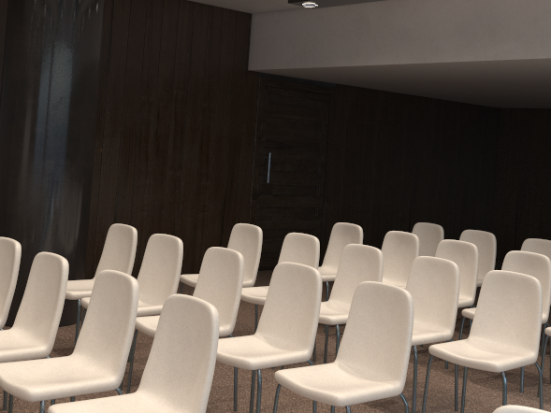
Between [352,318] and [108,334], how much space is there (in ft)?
4.05

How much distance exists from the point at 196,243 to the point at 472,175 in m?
5.51

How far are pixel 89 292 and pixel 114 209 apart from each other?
3.31m

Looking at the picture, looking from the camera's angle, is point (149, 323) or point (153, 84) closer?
point (149, 323)

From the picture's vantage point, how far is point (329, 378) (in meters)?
4.03

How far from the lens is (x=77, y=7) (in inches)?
248

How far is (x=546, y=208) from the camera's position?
12998 mm

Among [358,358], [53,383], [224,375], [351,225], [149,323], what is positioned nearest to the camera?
[53,383]

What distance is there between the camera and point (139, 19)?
28.6 feet

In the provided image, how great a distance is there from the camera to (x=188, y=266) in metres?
9.55

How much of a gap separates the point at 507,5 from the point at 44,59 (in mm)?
4064

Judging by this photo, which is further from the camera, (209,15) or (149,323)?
(209,15)

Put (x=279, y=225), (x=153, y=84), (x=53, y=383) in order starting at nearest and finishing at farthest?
(x=53, y=383) → (x=153, y=84) → (x=279, y=225)

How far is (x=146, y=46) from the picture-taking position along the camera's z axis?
8824 millimetres

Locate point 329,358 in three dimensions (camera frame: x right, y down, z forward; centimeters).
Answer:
(40, 112, 630)

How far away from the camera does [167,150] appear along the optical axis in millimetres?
9172

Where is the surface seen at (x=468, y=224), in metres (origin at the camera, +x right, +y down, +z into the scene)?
(3.02, 0.26, 13.25)

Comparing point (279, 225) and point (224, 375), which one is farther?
point (279, 225)

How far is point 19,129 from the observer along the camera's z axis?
20.6 feet

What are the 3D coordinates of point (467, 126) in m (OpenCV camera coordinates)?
(3.00, -1.27, 13.02)

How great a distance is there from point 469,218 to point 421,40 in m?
5.81

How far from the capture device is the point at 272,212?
34.2 feet

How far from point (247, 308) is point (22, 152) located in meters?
2.72
